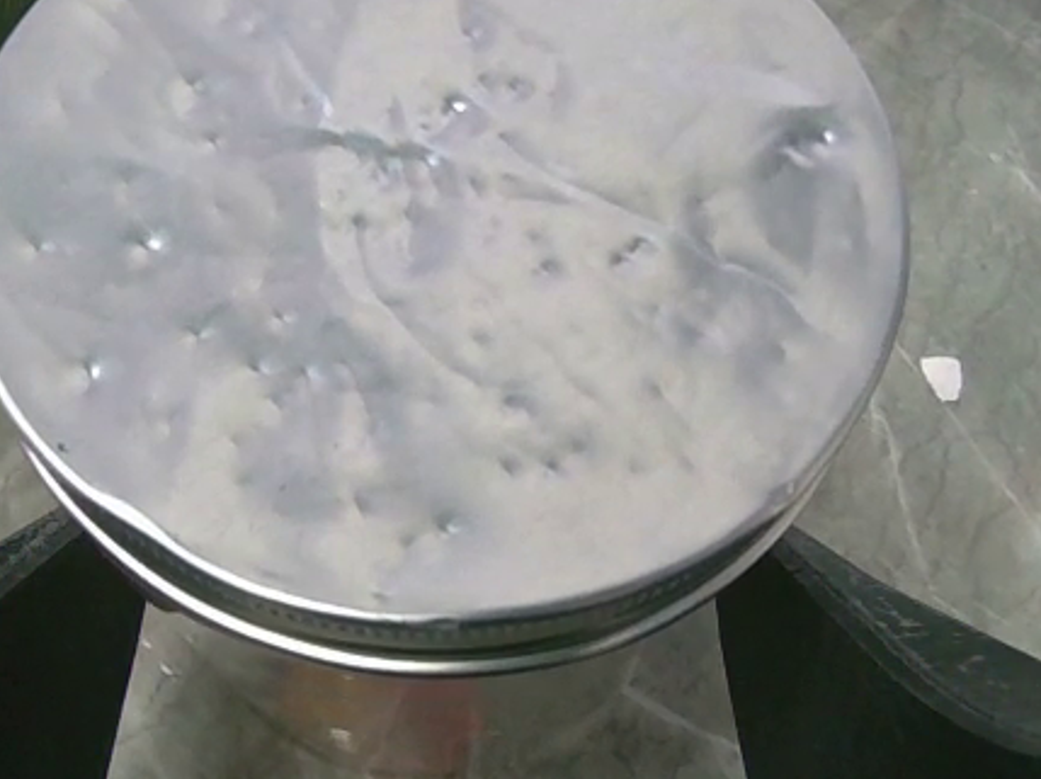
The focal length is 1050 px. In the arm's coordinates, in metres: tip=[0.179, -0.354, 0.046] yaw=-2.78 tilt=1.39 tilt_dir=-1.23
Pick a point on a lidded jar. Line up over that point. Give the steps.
Lidded jar: pixel (425, 241)
Spot straight below the gripper: (437, 515)
Error right in the image ≈ -0.006 m
Error up in the image ≈ -0.003 m
Image right, in the arm's axes = (cos(yaw), sin(yaw)) = (cos(-2.78), sin(-2.78)) = (-0.935, -0.354)
Image up, in the arm's axes = (-sin(yaw), cos(yaw)) = (0.354, -0.935)
Move = error right × image right + error up × image up = -0.006 × (-0.935, -0.354) + (-0.003) × (0.354, -0.935) = (0.005, 0.005) m
Target = tip + move = (0.179, -0.354) + (0.005, 0.005) = (0.184, -0.349) m
Distance to move = √(0.005² + 0.005²) = 0.007 m
Lined up before moving (within 0.02 m)? 0.007 < 0.02, so yes
